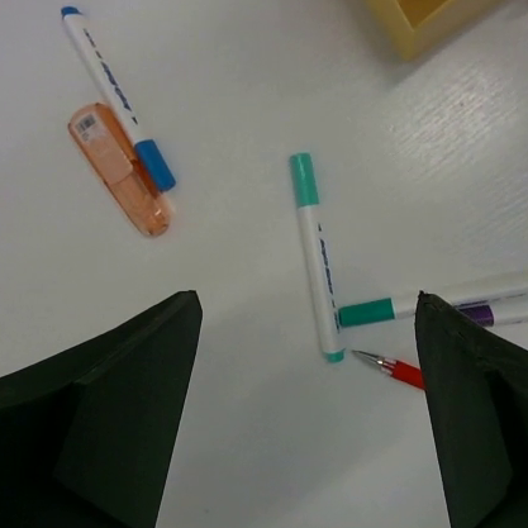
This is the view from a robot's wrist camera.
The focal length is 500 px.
The separation between the fingertips and the red pen measures 15.6 centimetres.
The depth of the teal-capped marker at column 315, row 250 is 28.7 centimetres.
Relative to the end effector, the blue-capped marker at column 76, row 27 falls on the left.
The blue-capped marker at column 76, row 27 lies ahead of the gripper tips, along the gripper axis, by 20.6 centimetres.
